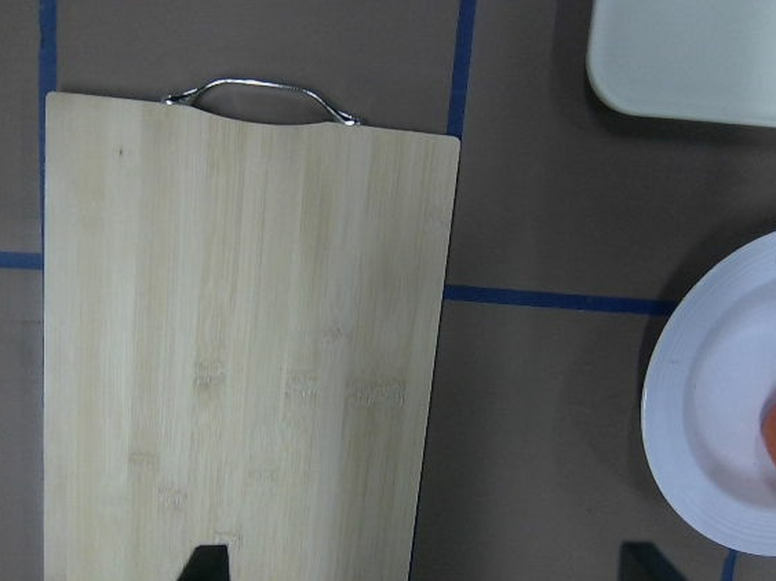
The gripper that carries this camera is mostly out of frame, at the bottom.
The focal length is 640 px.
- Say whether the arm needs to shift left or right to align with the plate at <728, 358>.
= right
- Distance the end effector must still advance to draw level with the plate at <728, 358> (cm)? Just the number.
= 26.1
